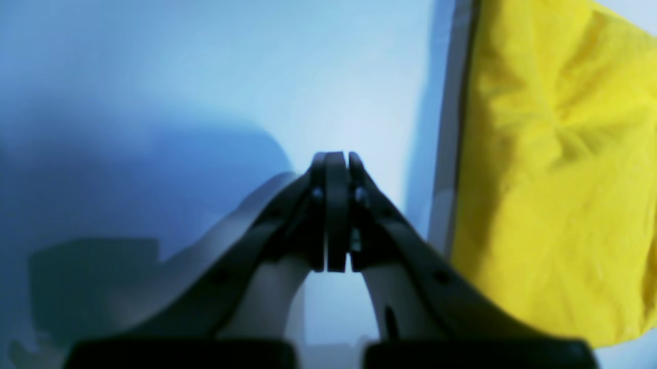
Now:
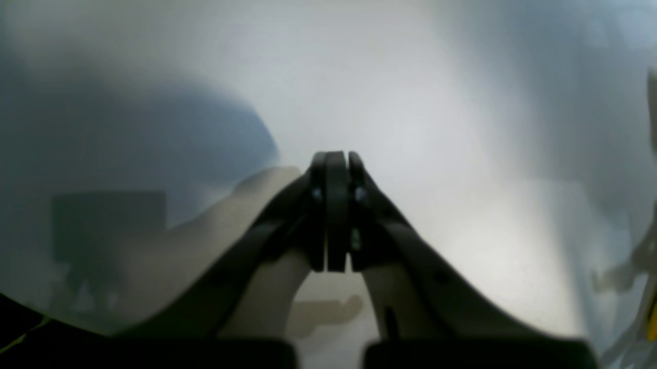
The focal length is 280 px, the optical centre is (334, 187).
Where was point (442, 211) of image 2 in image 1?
hidden
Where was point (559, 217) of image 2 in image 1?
hidden
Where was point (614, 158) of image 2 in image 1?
[441, 145]
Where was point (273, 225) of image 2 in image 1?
on the gripper
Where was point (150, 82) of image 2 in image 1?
out of view
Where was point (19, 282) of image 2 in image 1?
out of view
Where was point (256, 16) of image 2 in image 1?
out of view
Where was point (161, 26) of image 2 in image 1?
out of view
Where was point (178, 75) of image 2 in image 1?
out of view
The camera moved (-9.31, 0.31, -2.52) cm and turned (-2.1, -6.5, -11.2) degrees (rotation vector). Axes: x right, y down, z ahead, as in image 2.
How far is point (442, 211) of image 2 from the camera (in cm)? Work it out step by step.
In image 1: hidden, so can't triangulate
Estimated depth: about 16.2 cm
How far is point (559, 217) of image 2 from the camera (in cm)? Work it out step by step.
In image 1: hidden, so can't triangulate
Estimated depth: about 16.7 cm
